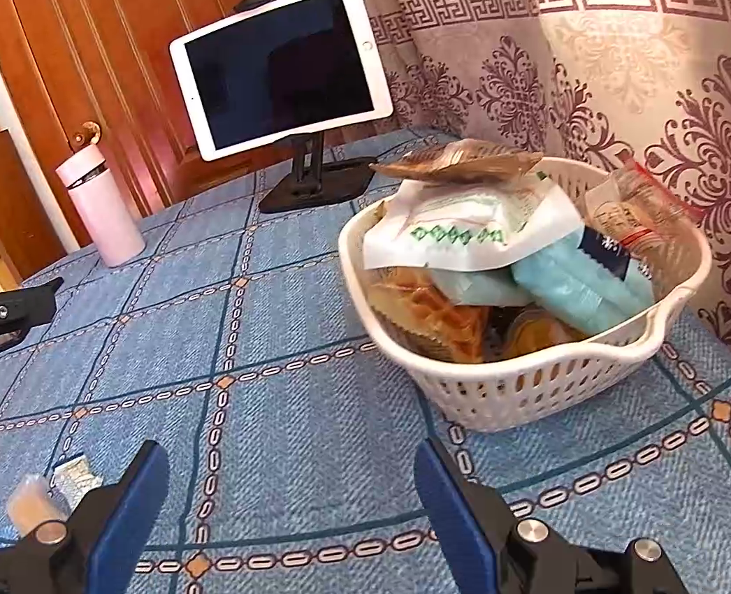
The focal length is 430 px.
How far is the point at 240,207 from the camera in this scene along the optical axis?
55.6 cm

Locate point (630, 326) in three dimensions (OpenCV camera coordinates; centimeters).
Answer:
(9.4, 0.8, 13.0)

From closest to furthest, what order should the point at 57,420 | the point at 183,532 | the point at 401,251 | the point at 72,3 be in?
the point at 401,251 → the point at 183,532 → the point at 57,420 → the point at 72,3

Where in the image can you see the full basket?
[525, 384]

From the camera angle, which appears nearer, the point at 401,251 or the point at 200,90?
the point at 401,251

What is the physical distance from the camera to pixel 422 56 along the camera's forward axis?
19.77 inches

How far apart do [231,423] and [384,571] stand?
0.128 meters

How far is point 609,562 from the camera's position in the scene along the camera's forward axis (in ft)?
0.220

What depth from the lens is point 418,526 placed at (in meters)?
0.157

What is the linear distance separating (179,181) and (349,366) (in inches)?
40.37

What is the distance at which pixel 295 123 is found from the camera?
1.512 ft

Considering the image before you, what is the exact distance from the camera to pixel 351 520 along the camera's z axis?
167 millimetres

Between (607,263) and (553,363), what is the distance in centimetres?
5.7

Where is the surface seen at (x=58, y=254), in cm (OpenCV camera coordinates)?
(-90.0, -14.9, 103.5)

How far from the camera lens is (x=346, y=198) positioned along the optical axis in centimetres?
47.8

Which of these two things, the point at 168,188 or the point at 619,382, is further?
the point at 168,188

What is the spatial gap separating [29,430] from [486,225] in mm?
358

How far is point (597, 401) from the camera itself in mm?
183
